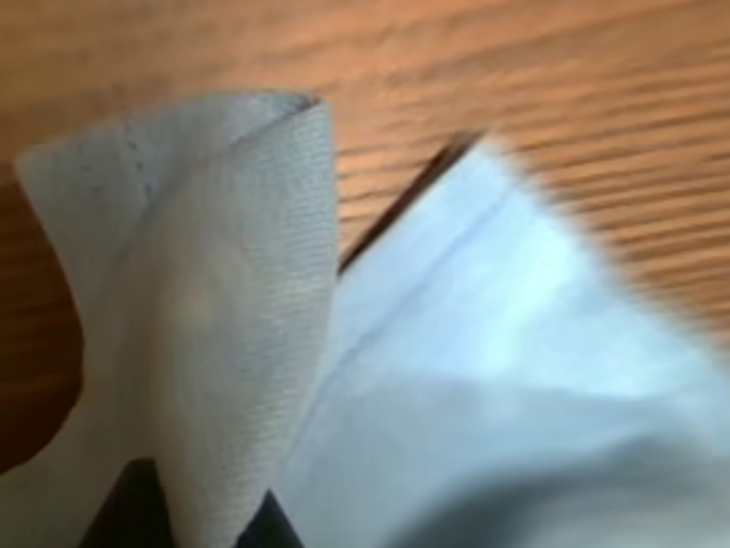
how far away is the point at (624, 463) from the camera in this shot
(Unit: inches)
~6.0 in
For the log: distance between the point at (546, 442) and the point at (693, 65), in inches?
~2.7 in
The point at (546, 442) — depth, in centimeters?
~14.8 cm
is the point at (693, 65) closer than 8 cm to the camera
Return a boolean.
false
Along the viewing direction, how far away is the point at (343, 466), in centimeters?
~13.9 cm
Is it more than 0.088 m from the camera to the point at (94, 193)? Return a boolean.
true
